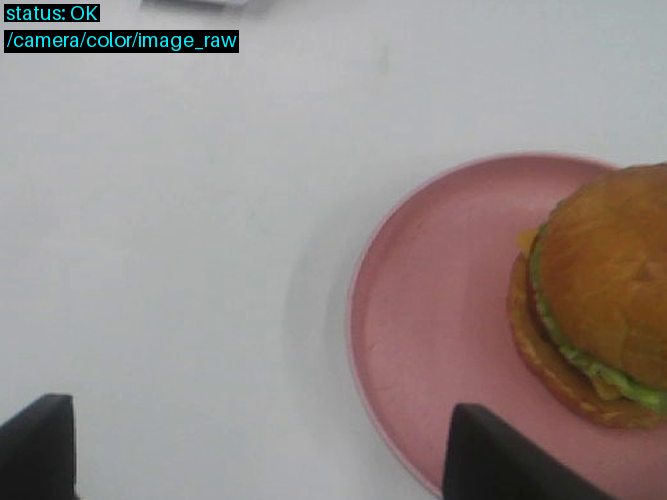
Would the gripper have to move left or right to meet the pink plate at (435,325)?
right
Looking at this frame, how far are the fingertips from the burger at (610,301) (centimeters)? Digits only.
19.2
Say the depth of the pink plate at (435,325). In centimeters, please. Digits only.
34.5
